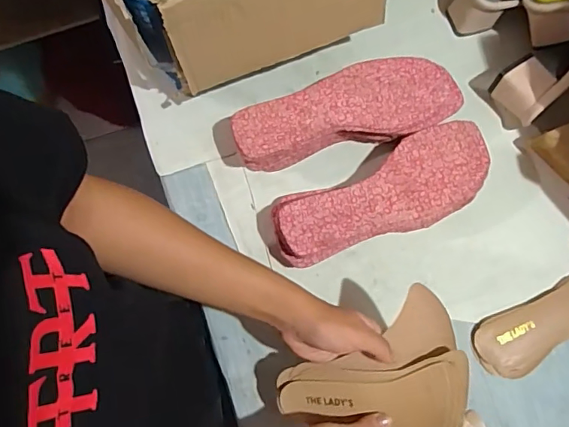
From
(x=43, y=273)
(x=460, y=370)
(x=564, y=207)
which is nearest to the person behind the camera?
(x=43, y=273)

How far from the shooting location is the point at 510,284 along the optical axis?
57.7cm

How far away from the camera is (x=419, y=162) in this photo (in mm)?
546

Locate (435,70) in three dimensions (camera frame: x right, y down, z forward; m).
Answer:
(0.169, -0.160, 0.567)

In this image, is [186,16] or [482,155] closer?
[186,16]

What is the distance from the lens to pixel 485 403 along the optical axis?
0.562 meters

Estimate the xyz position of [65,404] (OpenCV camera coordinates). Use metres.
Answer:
(-0.095, 0.083, 0.213)

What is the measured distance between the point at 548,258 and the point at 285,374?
0.332 metres

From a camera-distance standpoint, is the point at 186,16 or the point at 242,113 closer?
the point at 186,16

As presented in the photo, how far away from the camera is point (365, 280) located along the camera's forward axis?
1.893ft

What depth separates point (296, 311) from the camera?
426mm

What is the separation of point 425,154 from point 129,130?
1.023 meters

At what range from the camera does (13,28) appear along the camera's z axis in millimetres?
1138

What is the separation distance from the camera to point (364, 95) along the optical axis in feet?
1.837

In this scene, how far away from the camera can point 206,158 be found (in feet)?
1.925

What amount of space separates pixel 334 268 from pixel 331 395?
146mm

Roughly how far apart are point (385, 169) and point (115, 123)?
3.444ft

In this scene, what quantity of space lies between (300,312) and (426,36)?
1.345 feet

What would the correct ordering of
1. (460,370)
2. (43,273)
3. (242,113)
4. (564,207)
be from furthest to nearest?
(564,207) > (242,113) > (460,370) > (43,273)

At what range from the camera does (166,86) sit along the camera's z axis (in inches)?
23.60

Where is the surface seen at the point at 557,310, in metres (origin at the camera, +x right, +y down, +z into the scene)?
(0.306, 0.109, 0.572)

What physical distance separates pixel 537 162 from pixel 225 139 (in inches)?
14.78

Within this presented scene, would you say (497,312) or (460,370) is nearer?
(460,370)
